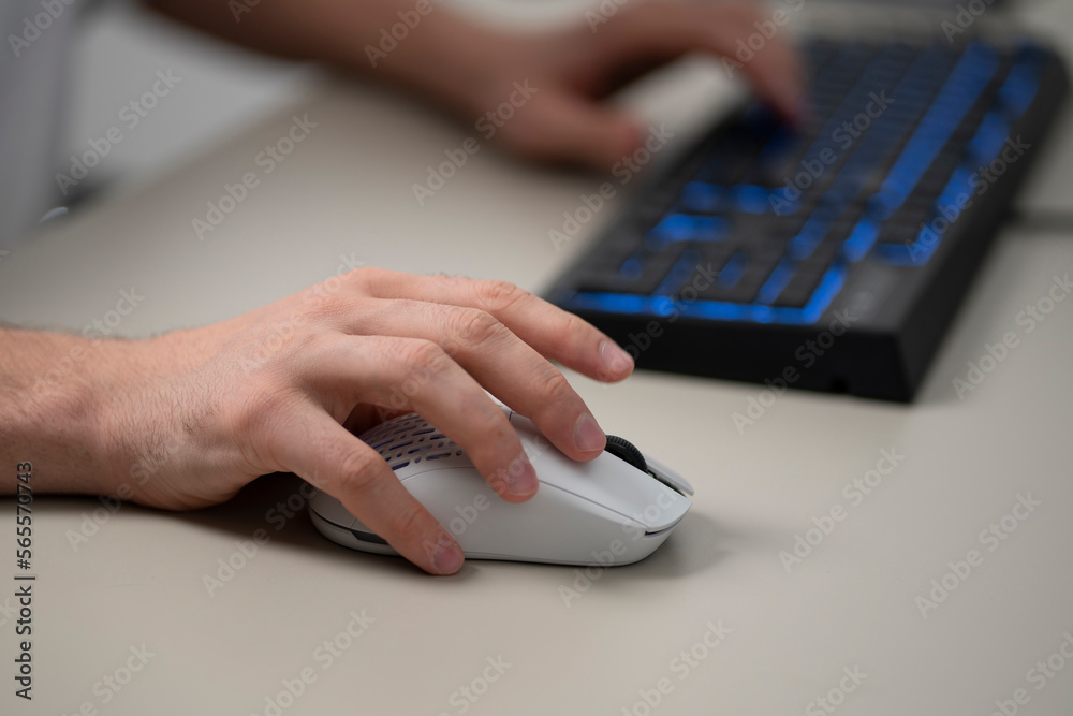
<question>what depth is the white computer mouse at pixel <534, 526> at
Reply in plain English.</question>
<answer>The white computer mouse at pixel <534, 526> sits 48.7cm from the camera.</answer>
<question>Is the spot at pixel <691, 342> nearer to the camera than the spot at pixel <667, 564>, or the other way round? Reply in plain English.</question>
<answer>In the comparison between the spot at pixel <667, 564> and the spot at pixel <691, 342>, the closer to the camera is the spot at pixel <667, 564>.</answer>
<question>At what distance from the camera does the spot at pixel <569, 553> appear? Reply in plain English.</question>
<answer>Looking through the camera, the spot at pixel <569, 553> is about 48.9cm away.</answer>
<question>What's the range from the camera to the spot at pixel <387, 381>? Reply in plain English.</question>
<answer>The camera sees the spot at pixel <387, 381> at a depth of 48.2cm.</answer>
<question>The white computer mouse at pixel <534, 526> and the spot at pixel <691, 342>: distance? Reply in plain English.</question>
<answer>The distance separating the white computer mouse at pixel <534, 526> and the spot at pixel <691, 342> is roughly 13.6cm.</answer>
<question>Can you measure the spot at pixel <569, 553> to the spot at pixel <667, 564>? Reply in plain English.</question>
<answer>In the real scene, the spot at pixel <569, 553> and the spot at pixel <667, 564> are separated by 3.2cm, point to point.</answer>
